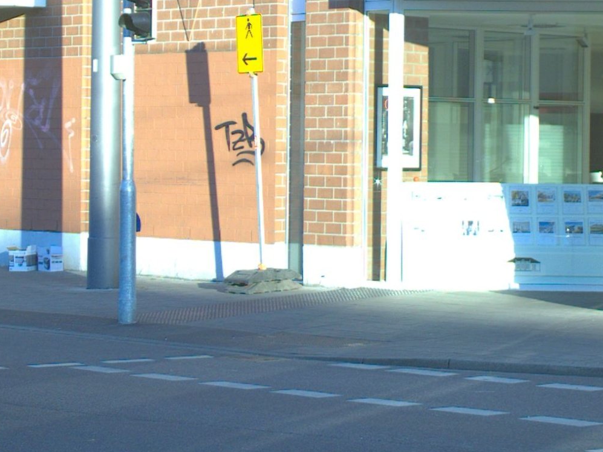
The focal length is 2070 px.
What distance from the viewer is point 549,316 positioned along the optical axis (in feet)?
62.0

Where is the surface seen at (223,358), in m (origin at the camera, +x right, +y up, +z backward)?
(-0.61, -1.03, -16.27)

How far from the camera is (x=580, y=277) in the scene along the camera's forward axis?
22199mm

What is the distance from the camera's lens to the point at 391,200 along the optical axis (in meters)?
22.5

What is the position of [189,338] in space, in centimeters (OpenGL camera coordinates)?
(-97, -97, -1800)

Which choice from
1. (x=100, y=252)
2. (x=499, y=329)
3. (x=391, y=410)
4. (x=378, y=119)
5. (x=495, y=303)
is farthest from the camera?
(x=100, y=252)

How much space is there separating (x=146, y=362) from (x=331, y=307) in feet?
14.4

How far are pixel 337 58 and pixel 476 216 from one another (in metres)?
2.27

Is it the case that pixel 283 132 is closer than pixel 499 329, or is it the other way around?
pixel 499 329

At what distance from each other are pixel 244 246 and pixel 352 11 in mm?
3063

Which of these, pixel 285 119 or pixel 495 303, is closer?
pixel 495 303

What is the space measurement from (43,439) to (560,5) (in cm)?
1224

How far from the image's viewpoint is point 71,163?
2561cm

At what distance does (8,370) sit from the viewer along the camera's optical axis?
1508cm

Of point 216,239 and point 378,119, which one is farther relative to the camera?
point 216,239

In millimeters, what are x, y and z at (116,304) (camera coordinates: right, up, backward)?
(-1860, -787, -20807)

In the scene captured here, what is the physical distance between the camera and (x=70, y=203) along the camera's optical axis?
25669 millimetres

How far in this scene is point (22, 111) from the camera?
26234 millimetres

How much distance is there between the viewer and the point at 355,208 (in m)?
22.4

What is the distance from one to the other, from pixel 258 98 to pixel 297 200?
1.27m

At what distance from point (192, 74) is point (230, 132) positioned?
96 cm

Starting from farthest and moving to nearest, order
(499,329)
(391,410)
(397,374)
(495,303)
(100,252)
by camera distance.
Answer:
(100,252)
(495,303)
(499,329)
(397,374)
(391,410)

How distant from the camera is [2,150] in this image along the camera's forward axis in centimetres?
2665
